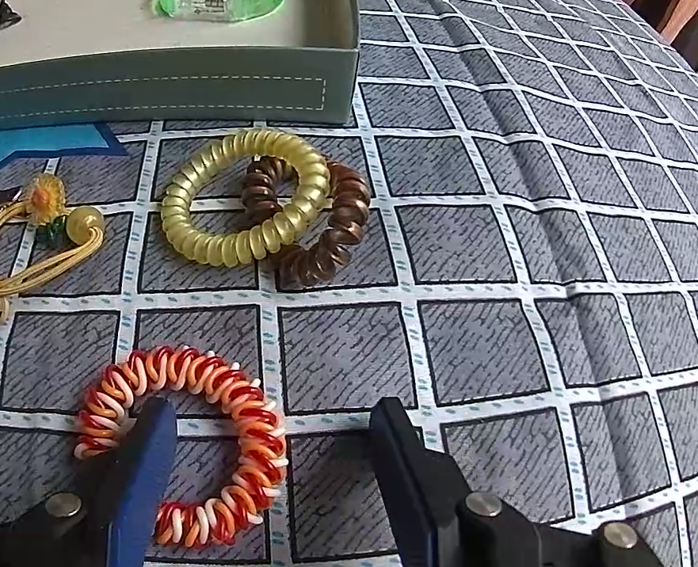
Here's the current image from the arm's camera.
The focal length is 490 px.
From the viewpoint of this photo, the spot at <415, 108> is 21.0 cm away.
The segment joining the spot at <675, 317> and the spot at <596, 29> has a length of 27.0 cm.
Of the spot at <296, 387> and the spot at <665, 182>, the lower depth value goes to the spot at <296, 387>.
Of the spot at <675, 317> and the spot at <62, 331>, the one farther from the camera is the spot at <675, 317>.
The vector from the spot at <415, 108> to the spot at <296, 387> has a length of 14.0 cm.
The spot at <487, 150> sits 19.9 cm from the camera.
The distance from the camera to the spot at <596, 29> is 31.7 cm.
